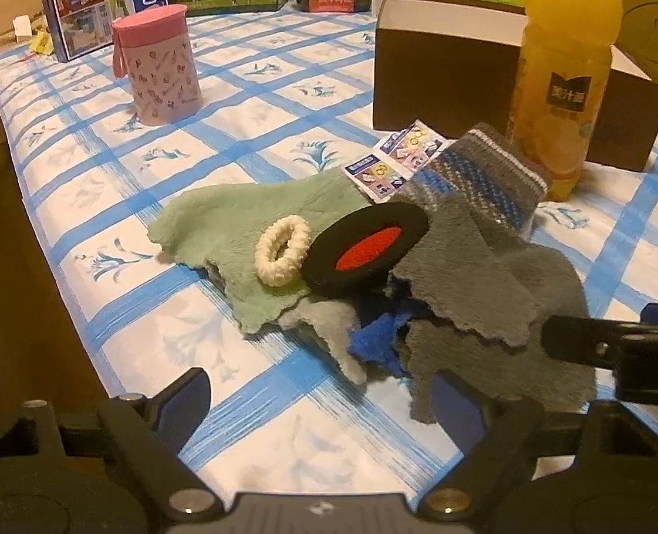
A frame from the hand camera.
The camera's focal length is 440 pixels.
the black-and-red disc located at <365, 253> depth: 27.2 cm
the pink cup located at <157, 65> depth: 43.9 cm
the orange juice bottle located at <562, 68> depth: 29.6 cm
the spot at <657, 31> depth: 48.0 cm
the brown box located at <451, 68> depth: 39.5 cm
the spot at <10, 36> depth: 99.9 cm
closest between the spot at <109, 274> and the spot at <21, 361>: the spot at <109, 274>
